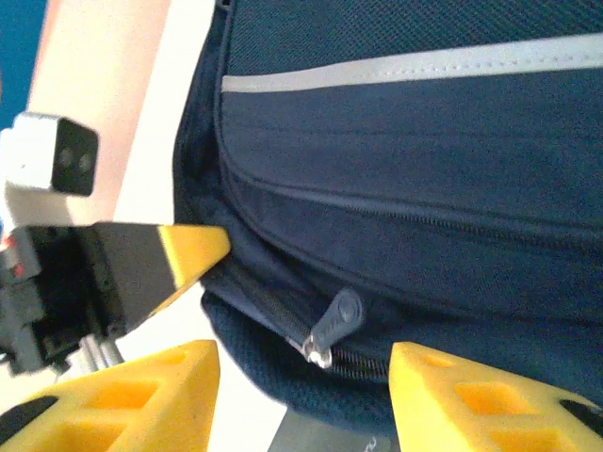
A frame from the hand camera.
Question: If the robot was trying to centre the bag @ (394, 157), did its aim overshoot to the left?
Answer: Yes.

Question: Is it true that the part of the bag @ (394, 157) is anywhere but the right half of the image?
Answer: No.

